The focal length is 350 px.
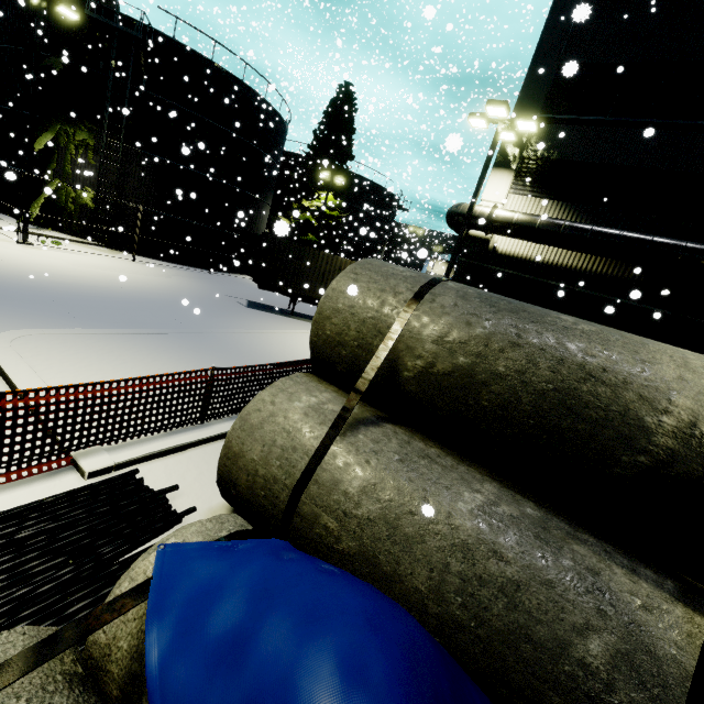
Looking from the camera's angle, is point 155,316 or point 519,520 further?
point 155,316

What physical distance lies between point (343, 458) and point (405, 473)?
25.4 inches

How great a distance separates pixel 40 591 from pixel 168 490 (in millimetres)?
1558

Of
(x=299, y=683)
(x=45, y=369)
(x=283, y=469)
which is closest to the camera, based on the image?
(x=299, y=683)

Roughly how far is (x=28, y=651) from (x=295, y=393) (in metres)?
3.15

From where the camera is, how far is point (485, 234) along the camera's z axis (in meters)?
14.2

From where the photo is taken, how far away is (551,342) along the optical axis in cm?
349

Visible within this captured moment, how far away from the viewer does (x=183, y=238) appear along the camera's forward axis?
76.9ft

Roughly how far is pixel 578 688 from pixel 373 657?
89.9 inches

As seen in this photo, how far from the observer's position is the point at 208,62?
20812mm

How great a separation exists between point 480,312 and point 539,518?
2084 mm

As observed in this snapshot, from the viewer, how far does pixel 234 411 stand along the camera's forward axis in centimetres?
685

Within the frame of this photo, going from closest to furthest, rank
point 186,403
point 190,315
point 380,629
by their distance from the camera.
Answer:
point 380,629, point 186,403, point 190,315

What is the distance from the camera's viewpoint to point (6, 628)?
111 inches

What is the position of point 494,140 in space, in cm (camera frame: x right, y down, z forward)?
(523, -778, 1293)

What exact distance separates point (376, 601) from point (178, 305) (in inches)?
596

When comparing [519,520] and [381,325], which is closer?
[519,520]

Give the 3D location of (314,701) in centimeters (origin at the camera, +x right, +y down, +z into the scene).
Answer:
(-11, 105, 106)

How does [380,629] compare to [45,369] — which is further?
[45,369]

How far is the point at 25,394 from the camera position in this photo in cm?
397

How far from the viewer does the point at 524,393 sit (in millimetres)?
3393

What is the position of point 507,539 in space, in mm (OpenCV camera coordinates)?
(1312, 1581, 2967)

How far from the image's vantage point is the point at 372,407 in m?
4.55
